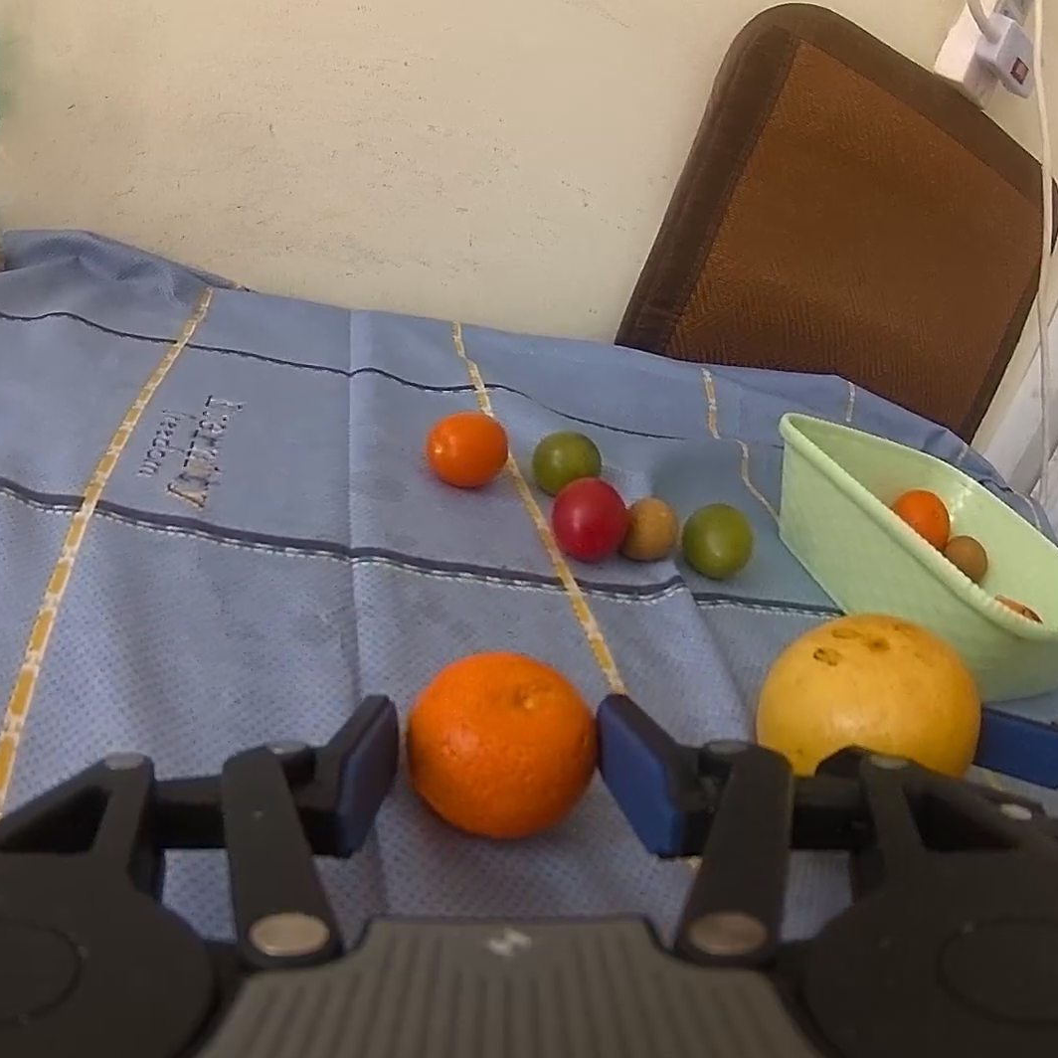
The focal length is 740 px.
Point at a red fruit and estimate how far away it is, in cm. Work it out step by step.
Position in the image: (591, 514)
Edge pixels: (590, 477), (590, 561)
Size in pixels = 561 - 477 = 84 px
Physical size ~ 2.9 cm
Depth = focal length * physical size / size in pixels = 740 * 2.9 / 84 = 25.5 cm
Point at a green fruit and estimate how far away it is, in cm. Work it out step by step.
Position in the image: (718, 541)
Edge pixels: (692, 515), (743, 566)
Size in pixels = sqrt((743 - 692)**2 + (566 - 515)**2) = 72 px
Physical size ~ 2.8 cm
Depth = focal length * physical size / size in pixels = 740 * 2.8 / 72 = 28.8 cm
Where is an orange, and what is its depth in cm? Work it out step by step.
Position in the image: (502, 743)
Edge pixels: (415, 703), (585, 788)
Size in pixels = sqrt((585 - 415)**2 + (788 - 703)**2) = 190 px
Physical size ~ 3.7 cm
Depth = focal length * physical size / size in pixels = 740 * 3.7 / 190 = 14.4 cm
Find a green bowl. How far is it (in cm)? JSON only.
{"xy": [845, 536], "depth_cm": 28.8}
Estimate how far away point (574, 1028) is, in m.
0.05
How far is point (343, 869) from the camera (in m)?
0.13
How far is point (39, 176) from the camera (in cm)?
34.1
